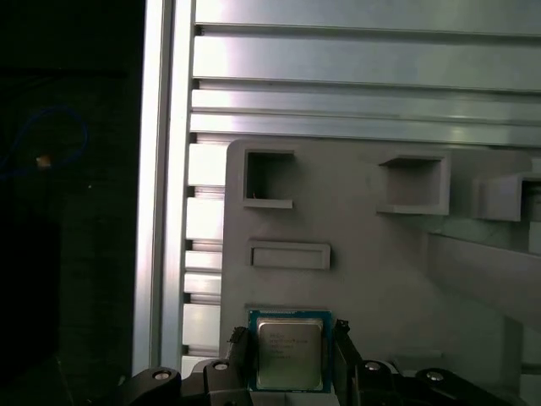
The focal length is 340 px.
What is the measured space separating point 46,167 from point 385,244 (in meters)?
1.241

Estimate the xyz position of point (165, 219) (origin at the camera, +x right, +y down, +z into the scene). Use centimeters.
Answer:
(-7.9, 0.9, 25.4)

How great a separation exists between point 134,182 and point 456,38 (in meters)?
1.057

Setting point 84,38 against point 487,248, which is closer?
point 487,248

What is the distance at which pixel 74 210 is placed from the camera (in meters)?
1.132

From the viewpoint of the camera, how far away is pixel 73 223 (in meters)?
1.132

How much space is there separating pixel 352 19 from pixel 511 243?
0.199m

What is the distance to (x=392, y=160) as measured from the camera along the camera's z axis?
215mm

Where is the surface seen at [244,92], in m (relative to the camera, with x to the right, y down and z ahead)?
(-0.018, -0.086, 0.249)

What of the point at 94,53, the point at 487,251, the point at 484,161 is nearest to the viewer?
the point at 487,251

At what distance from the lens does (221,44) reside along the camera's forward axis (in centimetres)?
24.8

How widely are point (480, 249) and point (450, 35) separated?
165 mm

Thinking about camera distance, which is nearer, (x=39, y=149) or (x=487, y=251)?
(x=487, y=251)

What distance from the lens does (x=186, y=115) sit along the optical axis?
0.249 metres

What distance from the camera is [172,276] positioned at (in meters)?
0.254

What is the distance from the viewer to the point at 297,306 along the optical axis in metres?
0.242

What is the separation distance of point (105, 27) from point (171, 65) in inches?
43.37

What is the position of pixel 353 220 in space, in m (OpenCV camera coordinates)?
(0.061, 0.009, 0.240)

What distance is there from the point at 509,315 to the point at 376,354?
11.2 cm

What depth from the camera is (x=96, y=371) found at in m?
1.141

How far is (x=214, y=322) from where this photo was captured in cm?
25.2

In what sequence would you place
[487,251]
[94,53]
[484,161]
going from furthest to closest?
[94,53], [484,161], [487,251]

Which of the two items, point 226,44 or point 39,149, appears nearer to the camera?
point 226,44
